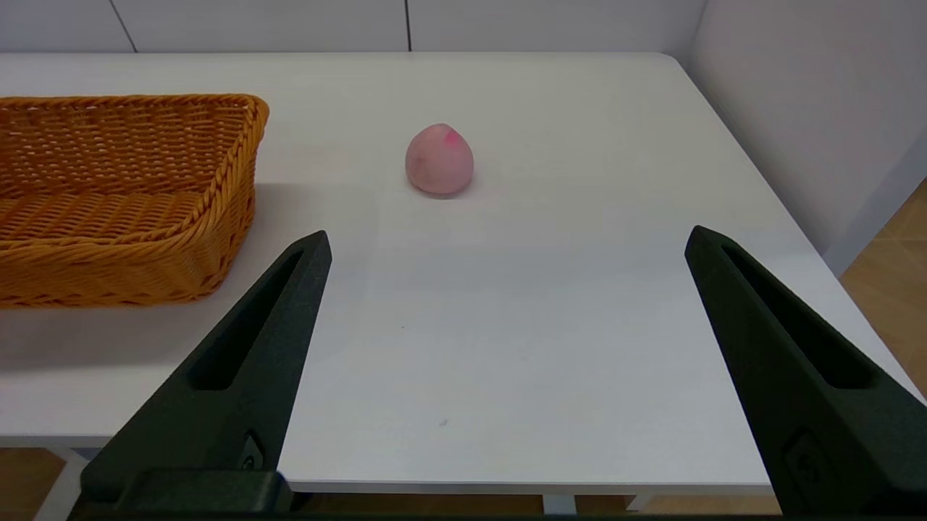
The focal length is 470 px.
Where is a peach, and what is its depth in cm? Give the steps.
Position in the image: (438, 160)
Edges: (439, 124), (439, 197)
Size in pixels = 197 − 124 = 73 px
Real size ≈ 6.5 cm
Depth = focal length × real size ÷ size in pixels = 470 × 6.5 ÷ 73 = 41.8 cm
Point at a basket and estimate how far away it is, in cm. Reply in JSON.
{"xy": [123, 195], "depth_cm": 39.9}
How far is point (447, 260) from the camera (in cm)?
35.2
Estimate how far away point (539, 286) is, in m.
0.334
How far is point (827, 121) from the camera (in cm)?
38.3
